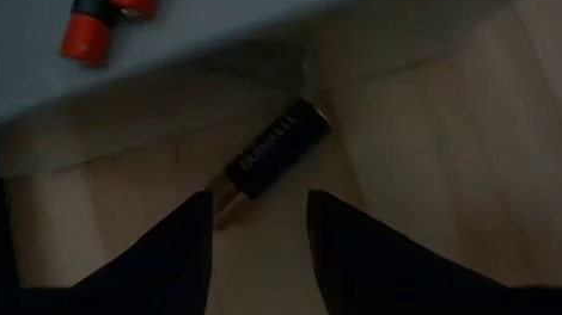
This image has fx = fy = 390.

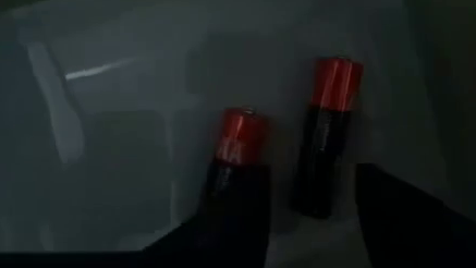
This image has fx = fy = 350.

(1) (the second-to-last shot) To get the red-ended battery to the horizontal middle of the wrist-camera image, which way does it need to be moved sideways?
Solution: right
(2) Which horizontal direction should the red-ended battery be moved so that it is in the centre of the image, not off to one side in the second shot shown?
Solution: left
